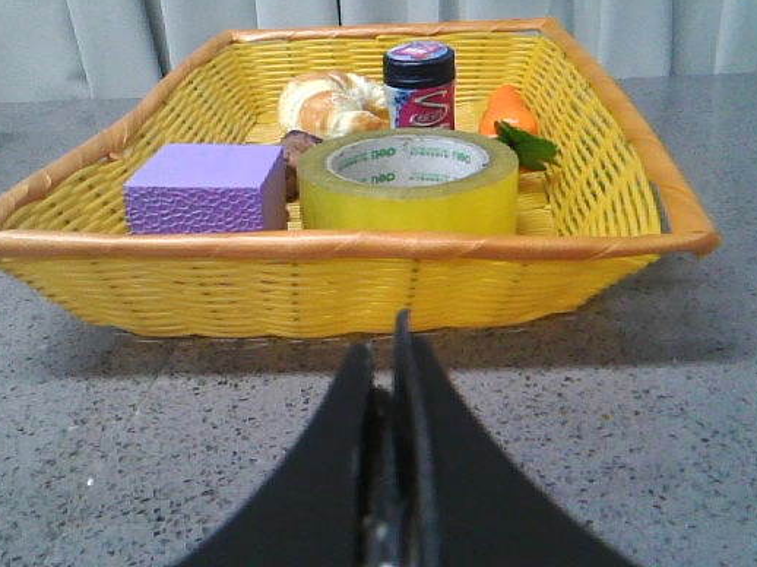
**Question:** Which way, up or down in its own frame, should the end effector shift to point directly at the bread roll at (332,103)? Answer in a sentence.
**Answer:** To aim directly at the bread roll at (332,103), the end effector must shift, in its own frame, down.

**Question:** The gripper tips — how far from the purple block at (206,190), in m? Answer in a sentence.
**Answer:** The gap from the gripper tips to the purple block at (206,190) is around 0.212 m.

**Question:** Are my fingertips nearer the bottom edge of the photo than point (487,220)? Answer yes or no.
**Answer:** Yes.

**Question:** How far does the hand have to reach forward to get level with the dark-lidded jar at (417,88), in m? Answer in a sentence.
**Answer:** Along the gripper's pointing direction, the dark-lidded jar at (417,88) lies ahead of the fingertips by 0.357 m.

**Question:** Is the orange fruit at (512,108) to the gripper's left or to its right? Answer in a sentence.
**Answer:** The orange fruit at (512,108) lies to the gripper's right.

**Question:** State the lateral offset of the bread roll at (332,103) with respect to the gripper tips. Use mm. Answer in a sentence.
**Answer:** The side-to-side move that centers the gripper on the bread roll at (332,103) is 36 mm to the left.

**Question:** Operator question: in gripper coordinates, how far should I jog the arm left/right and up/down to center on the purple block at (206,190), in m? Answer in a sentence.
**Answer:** To line the gripper up with the purple block at (206,190) in its own frame, it should move 0.077 m to the left and 0.035 m down.

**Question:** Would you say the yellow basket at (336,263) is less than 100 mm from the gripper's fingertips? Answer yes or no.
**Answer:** No.

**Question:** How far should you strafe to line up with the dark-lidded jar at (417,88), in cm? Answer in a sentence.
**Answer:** The lateral offset of the dark-lidded jar at (417,88) from the gripper fingertips is 2.1 cm to the right.

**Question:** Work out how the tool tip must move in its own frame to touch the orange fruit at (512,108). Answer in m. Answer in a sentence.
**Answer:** The hand-frame displacement from the fingertips to the orange fruit at (512,108) is 0.086 m to the right, 0.041 m down and 0.374 m forward.

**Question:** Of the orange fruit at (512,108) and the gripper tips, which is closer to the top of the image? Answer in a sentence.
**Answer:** The orange fruit at (512,108) is closer to the top edge than the gripper tips.

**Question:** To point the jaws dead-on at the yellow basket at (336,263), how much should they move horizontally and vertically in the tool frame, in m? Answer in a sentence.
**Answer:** The in-plane displacement from the gripper axis to the yellow basket at (336,263) amounts to 0.019 m to the left and 0.048 m down.

